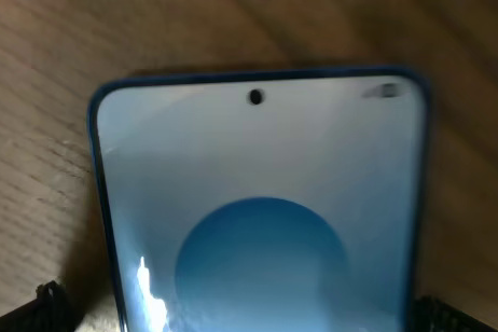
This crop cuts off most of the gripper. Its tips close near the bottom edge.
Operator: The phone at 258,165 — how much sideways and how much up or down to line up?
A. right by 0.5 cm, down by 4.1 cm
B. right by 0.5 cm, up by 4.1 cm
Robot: B. right by 0.5 cm, up by 4.1 cm
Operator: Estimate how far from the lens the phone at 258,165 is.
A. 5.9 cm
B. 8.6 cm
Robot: B. 8.6 cm
